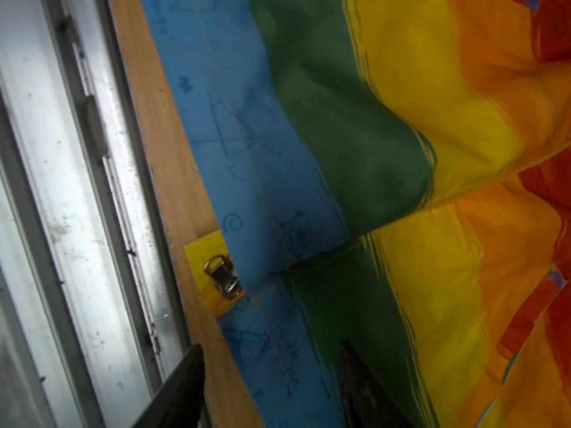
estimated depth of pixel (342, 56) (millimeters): 116
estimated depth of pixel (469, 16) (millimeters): 138
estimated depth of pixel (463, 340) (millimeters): 169
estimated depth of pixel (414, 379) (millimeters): 160
